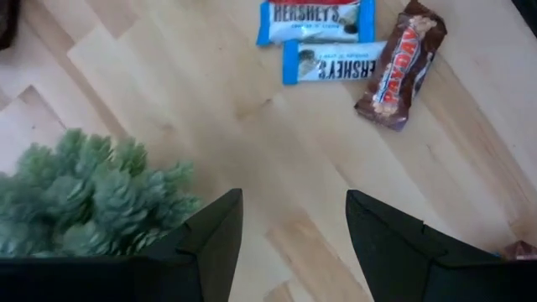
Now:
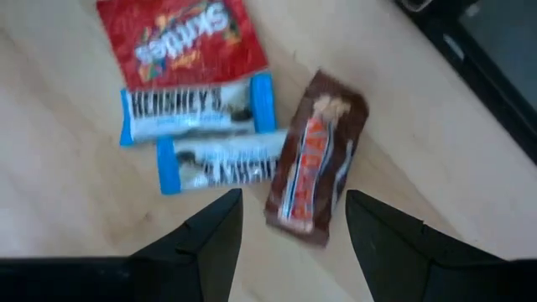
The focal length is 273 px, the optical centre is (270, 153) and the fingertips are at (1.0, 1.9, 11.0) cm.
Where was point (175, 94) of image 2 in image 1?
[306, 7]
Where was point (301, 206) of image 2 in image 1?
[391, 94]
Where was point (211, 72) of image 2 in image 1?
out of view
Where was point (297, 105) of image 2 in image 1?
[393, 24]
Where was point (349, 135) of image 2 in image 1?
[430, 48]
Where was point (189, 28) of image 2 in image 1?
out of view
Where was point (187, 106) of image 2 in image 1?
[314, 16]
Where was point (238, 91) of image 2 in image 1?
[351, 9]
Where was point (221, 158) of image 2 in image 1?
[332, 58]
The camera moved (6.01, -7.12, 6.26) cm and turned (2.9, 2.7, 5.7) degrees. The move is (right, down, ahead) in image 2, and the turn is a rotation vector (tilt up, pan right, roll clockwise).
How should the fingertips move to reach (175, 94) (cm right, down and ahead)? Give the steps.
Match in image 1: (306, 7)
Lens distortion: small
Without the rotation = (306, 7) rotated by (-2.9, -2.7, -5.7) degrees = (279, 23)
Parallax in x = 279 − 175 = 104 px
Pixels from centre = 279 − 270 = 9 px
Depth = (focal length × move right − pixels from centre × move ahead) / parallax = (273 × 6.01 − 9 × 6.26) / 104 = (1640.73 − 56.34) / 104 = 1584.39 / 104 = 15.2 cm
Right of the camera = (x − centre x) × depth / focal length = (175 − 270) × 15.2 / 273 = -5.3 cm
Down from the camera = (y − centre y) × depth / focal length = (94 − 153) × 15.2 / 273 = -3.3 cm
From the fingertips = (right, down, depth) − fingertips = (-5.3, -3.3, 15.2) − (1.0, 1.9, 11.0) = (-6.3, -5.2, 4.2) cm
Between the fingers? no
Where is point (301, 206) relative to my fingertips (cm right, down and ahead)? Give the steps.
Match in image 1: (391, 94)
Lens distortion: small
Without the rotation = (391, 94) rotated by (-2.9, -2.7, -5.7) degrees = (369, 99)
Parallax in y = 99 − 206 = -107 px
Pixels from centre = 99 − 153 = -54 px
Depth = (focal length × move down − pixels from centre × move ahead) / parallax = (273 × (-7.12) − (-54) × 6.26) / (-107) = (-1943.76 − (-338.04)) / (-107) = -1605.72 / (-107) = 15.0 cm
Right of the camera = (x − centre x) × depth / focal length = (301 − 270) × 15.0 / 273 = 1.7 cm
Down from the camera = (y − centre y) × depth / focal length = (206 − 153) × 15.0 / 273 = 2.9 cm
From the fingertips = (right, down, depth) − fingertips = (1.7, 2.9, 15.0) − (1.0, 1.9, 11.0) = (0.7, 1.0, 4.0) cm
Between the fingers? no
